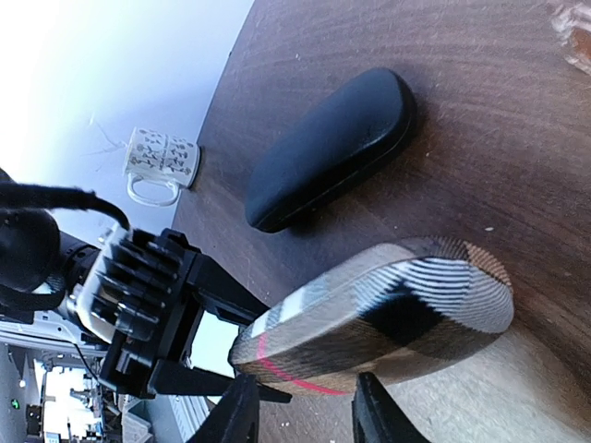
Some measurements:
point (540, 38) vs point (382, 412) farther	point (540, 38)
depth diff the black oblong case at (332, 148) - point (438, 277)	0.102 m
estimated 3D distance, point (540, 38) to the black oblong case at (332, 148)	0.134 m
